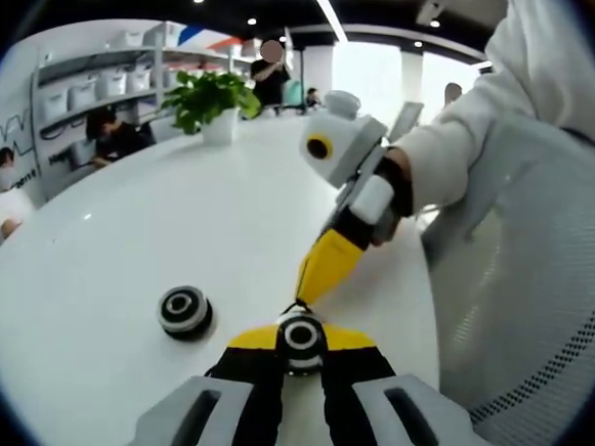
1. Estimate how far from the lens the surface at (413, 91) is. Measure in centimeters. Roughly is fine.
367
2. Need depth of the surface at (312, 123) from the camera. Measure in centimeters. Roughly is fine.
19
3. Straight-line distance, the surface at (238, 169) to the surface at (173, 353), in centimeters? Roughly is fine.
40
4. In three-dimensional space, how far apart are the surface at (391, 106) and the surface at (211, 195), in centimeters? Roughly is fine.
501
5. whats closer to the camera the surface at (211, 195) or the surface at (433, 62)
surface at (211, 195)
6. what depth is the surface at (173, 353) at
Measure in centimeters. Roughly is fine.
11
